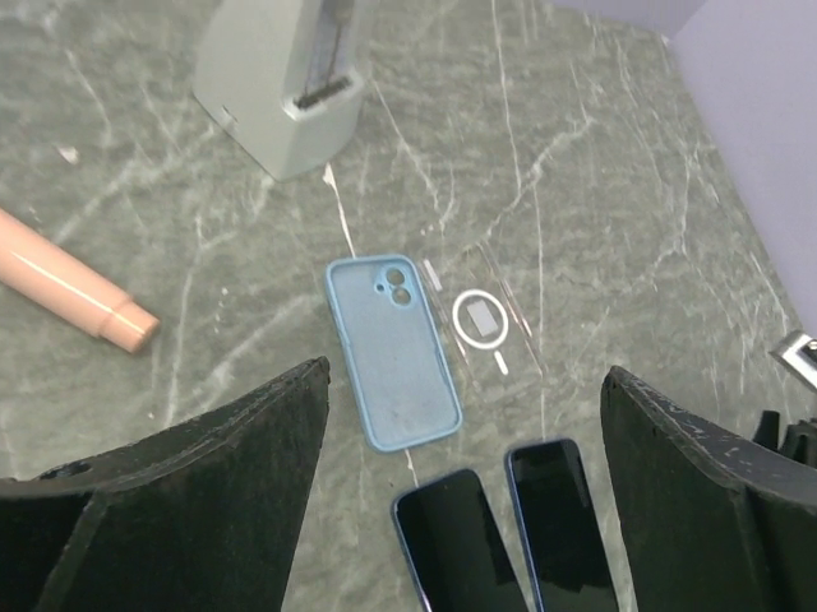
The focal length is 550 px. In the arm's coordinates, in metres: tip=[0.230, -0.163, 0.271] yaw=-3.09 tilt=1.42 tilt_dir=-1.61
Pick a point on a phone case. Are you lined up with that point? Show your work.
Phone case: pixel (396, 364)
Spot straight below the gripper: (272, 506)
Offset right in the picture ≈ 0.070 m
Offset up in the picture ≈ 0.112 m
Picture right, in the arm's axes = (cos(yaw), sin(yaw)) = (cos(-3.09), sin(-3.09)) = (-0.999, -0.052)
Picture up, in the arm's axes = (-sin(yaw), cos(yaw)) = (0.052, -0.999)
Move = offset right × picture right + offset up × picture up = 0.070 × (-0.999, -0.052) + 0.112 × (0.052, -0.999) = (-0.064, -0.116) m
Target = tip + move = (0.230, -0.163) + (-0.064, -0.116) = (0.166, -0.279) m
Distance to move = √((-0.064)² + (-0.116)²) = 0.132 m
Lined up (within 0.02 m)? 0.132 ≥ 0.02, so no
